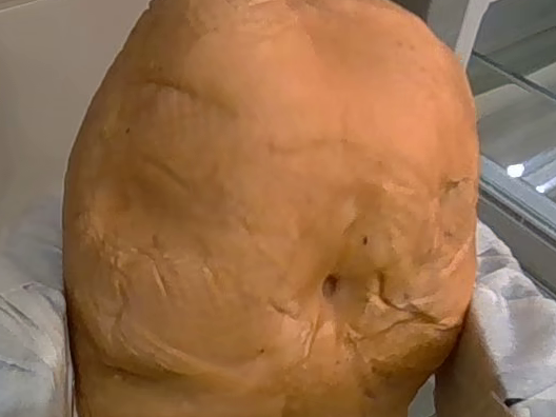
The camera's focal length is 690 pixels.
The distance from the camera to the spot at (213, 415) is 0.104 m.
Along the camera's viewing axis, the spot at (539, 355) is 0.107 m out.
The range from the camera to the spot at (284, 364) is 0.104 m.
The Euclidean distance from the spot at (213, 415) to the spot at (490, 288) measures 0.052 m.
